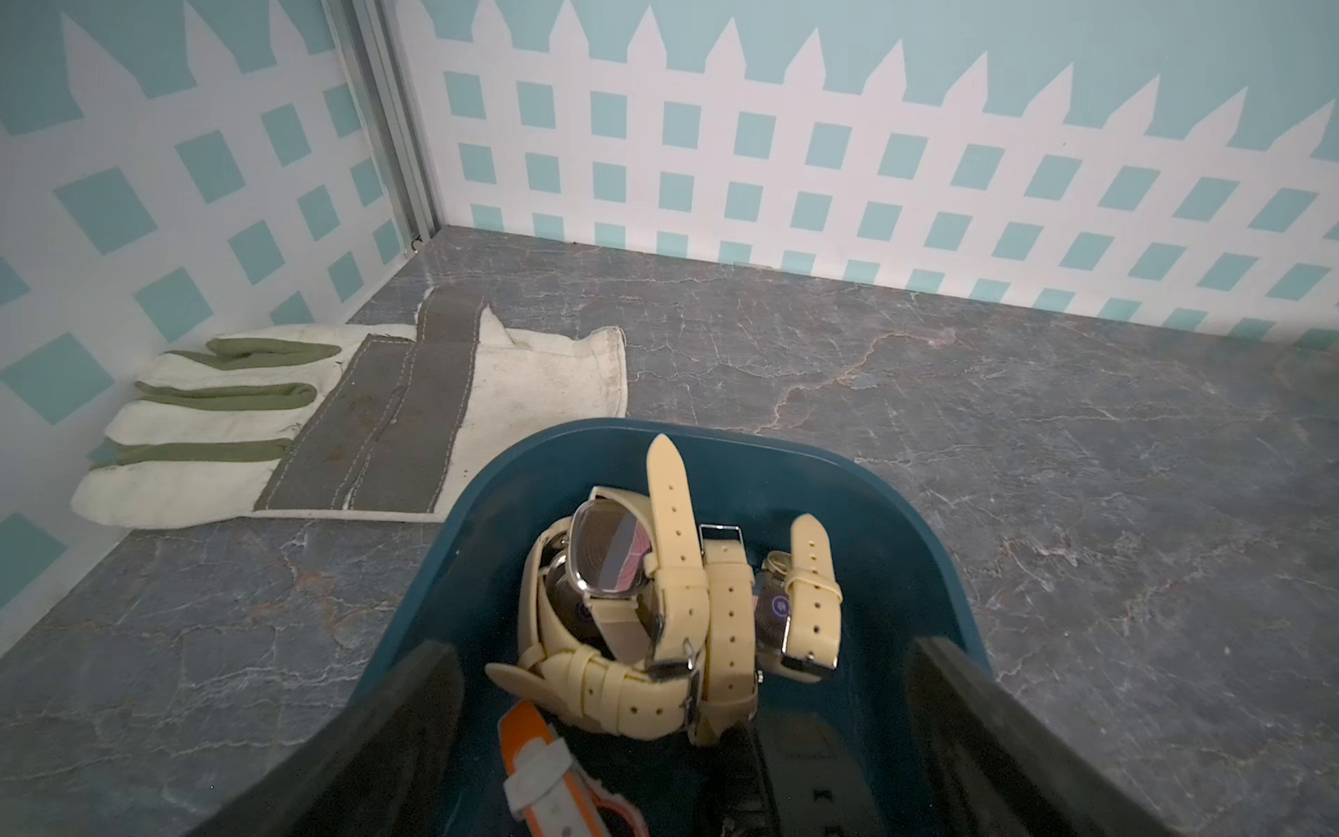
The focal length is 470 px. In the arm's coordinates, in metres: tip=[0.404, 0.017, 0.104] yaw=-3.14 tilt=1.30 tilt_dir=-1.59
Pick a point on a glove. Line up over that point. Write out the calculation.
Glove: pixel (326, 419)
Spot straight below the gripper: (664, 738)
Error right in the picture ≈ -0.180 m
Error up in the picture ≈ 0.142 m
Picture right, in the arm's axes = (cos(yaw), sin(yaw)) = (cos(-3.14), sin(-3.14)) = (-1.000, -0.002)
Picture up, in the arm's axes = (-sin(yaw), cos(yaw)) = (0.002, -1.000)
Move = error right × picture right + error up × picture up = -0.180 × (-1.000, -0.002) + 0.142 × (0.002, -1.000) = (0.180, -0.142) m
Goal = tip + move = (0.404, 0.017) + (0.180, -0.142) = (0.584, -0.125) m
Distance to move = √(0.180² + (-0.142)²) = 0.229 m
Lined up before the move (within 0.02 m)? 0.229 ≥ 0.02, so no
